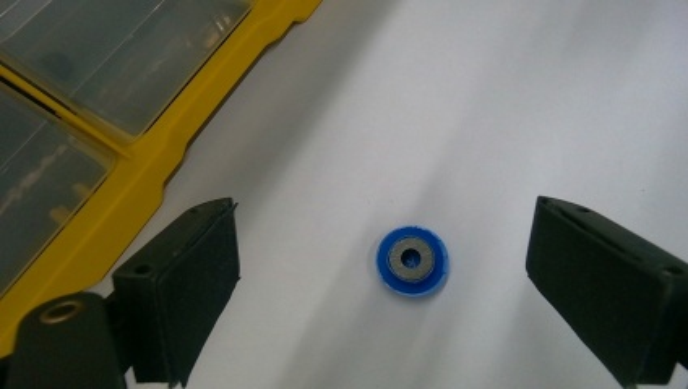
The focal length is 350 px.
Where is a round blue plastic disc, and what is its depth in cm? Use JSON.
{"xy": [411, 252], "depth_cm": 14.5}
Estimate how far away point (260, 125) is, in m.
0.20
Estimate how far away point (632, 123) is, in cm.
15.2
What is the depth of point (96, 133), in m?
0.15
